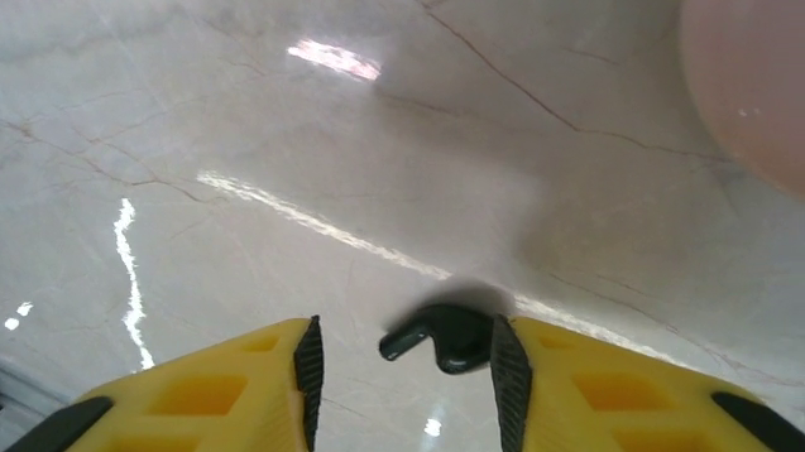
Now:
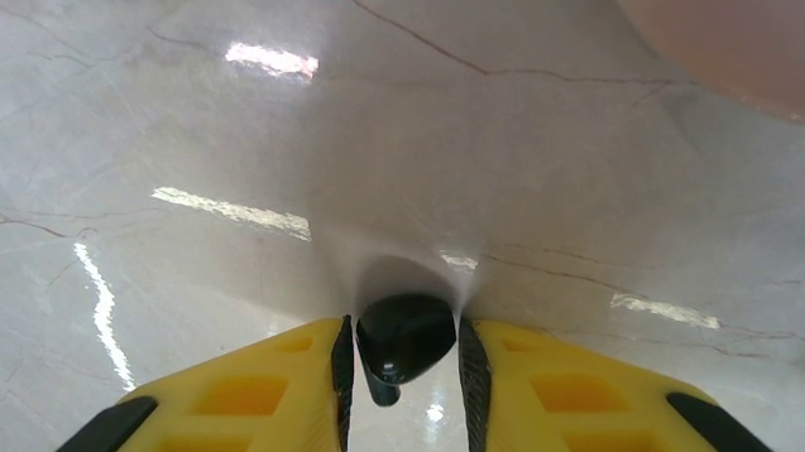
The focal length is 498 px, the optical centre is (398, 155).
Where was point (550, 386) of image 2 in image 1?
[588, 385]
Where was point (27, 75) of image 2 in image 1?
[212, 74]
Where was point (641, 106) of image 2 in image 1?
[697, 175]
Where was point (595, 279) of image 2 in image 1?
[636, 307]
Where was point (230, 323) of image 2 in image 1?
[315, 295]
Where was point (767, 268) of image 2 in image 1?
[785, 322]
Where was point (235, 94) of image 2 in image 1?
[374, 114]
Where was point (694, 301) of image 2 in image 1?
[717, 339]
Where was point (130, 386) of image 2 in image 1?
[210, 335]
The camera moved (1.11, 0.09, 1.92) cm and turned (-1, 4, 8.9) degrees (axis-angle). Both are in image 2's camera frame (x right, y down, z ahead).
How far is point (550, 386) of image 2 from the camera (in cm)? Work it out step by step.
In image 1: (588, 385)
Lens distortion: small
Without the rotation = (588, 385) rotated by (1, -4, -8.9) degrees = (579, 340)
Disparity in y = 340 - 386 = -46 px
Pixels from centre = 340 - 155 = 185 px
Depth = (focal length * move down - pixels from centre * move ahead) / disparity = (498 * 0.09 - 185 * 1.92) / (-46) = (44.82 - 355.2) / (-46) = -310.38 / (-46) = 6.7 cm
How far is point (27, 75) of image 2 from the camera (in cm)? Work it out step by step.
In image 1: (212, 74)
Lens distortion: small
Without the rotation = (212, 74) rotated by (1, -4, -8.9) degrees = (159, 96)
Disparity in x = 159 - 27 = 132 px
Pixels from centre = 159 - 398 = -239 px
Depth = (focal length * move right - pixels from centre * move ahead) / disparity = (498 * 1.11 - (-239) * 1.92) / 132 = (552.78 - (-458.88)) / 132 = 1011.66 / 132 = 7.7 cm
